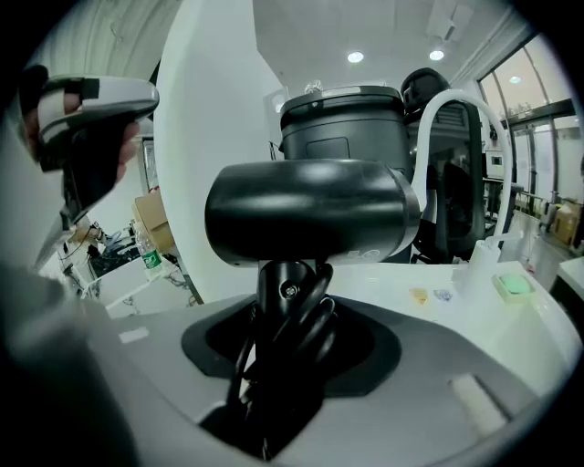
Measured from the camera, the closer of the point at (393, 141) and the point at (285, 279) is the point at (285, 279).
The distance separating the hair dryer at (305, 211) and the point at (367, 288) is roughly 26.5 centimetres.
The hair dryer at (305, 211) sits 7.8 centimetres from the camera.
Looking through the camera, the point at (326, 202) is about 7.7 centimetres away.
